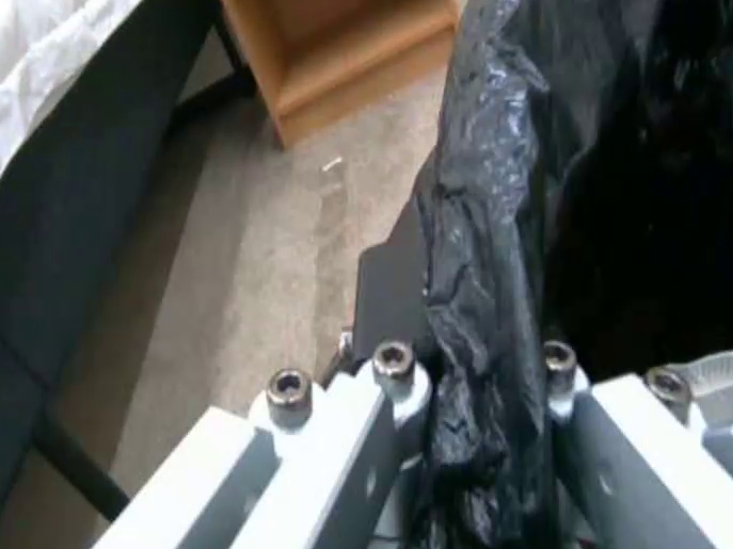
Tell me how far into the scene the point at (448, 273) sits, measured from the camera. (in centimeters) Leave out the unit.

9.6

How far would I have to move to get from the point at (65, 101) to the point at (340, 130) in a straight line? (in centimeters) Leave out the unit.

51.9

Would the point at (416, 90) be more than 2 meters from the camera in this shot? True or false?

False

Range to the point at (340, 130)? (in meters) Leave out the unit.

1.034

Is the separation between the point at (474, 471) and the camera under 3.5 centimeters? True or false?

False

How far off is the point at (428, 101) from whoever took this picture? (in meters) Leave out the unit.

0.951

